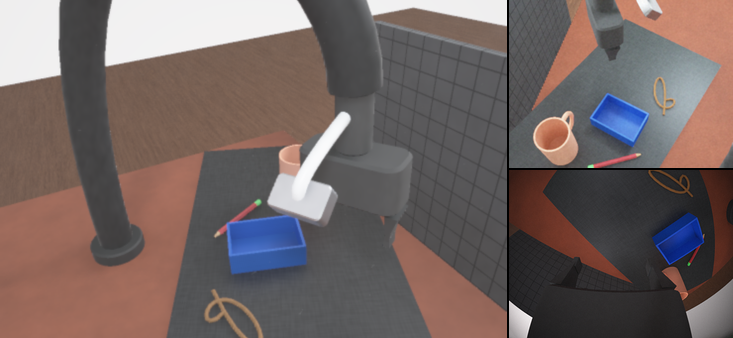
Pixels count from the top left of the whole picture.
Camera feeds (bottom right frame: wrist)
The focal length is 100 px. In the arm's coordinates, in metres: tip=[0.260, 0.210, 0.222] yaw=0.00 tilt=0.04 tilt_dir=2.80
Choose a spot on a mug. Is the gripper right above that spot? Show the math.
Mug: at (676, 280)
Going straight down, the gripper lands at: (619, 226)
Offset right in the picture ≈ 0.178 m
Offset up in the picture ≈ -0.133 m
Picture right, in the arm's axes = (cos(yaw), sin(yaw)) = (cos(0.00), sin(0.00)) = (1.000, 0.000)
Picture up, in the arm's axes = (-sin(yaw), cos(yaw)) = (0.000, 1.000)
Move = offset right × picture right + offset up × picture up = 0.178 × (1.000, 0.000) + (-0.133) × (0.000, 1.000) = (0.178, -0.133) m
New position = tip + move = (0.260, 0.210) + (0.178, -0.133) = (0.438, 0.077) m
Distance to move = √(0.178² + (-0.133)²) = 0.222 m
Lined up (within 0.02 m)? 0.222 ≥ 0.02, so no
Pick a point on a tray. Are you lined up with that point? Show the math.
Tray: at (680, 239)
Going straight down, the gripper lands at: (619, 226)
Offset right in the picture ≈ 0.169 m
Offset up in the picture ≈ -0.024 m
Picture right, in the arm's axes = (cos(yaw), sin(yaw)) = (cos(0.00), sin(0.00)) = (1.000, 0.000)
Picture up, in the arm's axes = (-sin(yaw), cos(yaw)) = (0.000, 1.000)
Move = offset right × picture right + offset up × picture up = 0.169 × (1.000, 0.000) + (-0.024) × (0.000, 1.000) = (0.169, -0.024) m
New position = tip + move = (0.260, 0.210) + (0.169, -0.024) = (0.429, 0.186) m
Distance to move = √(0.169² + (-0.024)²) = 0.171 m
Lined up (within 0.02 m)? 0.171 ≥ 0.02, so no
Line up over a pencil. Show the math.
Pencil: at (694, 253)
Going straight down, the gripper lands at: (619, 226)
Offset right in the picture ≈ 0.245 m
Offset up in the picture ≈ -0.068 m
Picture right, in the arm's axes = (cos(yaw), sin(yaw)) = (cos(0.00), sin(0.00)) = (1.000, 0.000)
Picture up, in the arm's axes = (-sin(yaw), cos(yaw)) = (0.000, 1.000)
Move = offset right × picture right + offset up × picture up = 0.245 × (1.000, 0.000) + (-0.068) × (0.000, 1.000) = (0.245, -0.068) m
New position = tip + move = (0.260, 0.210) + (0.245, -0.068) = (0.505, 0.142) m
Distance to move = √(0.245² + (-0.068)²) = 0.254 m
Lined up already (within 0.02 m)? 0.254 ≥ 0.02, so no
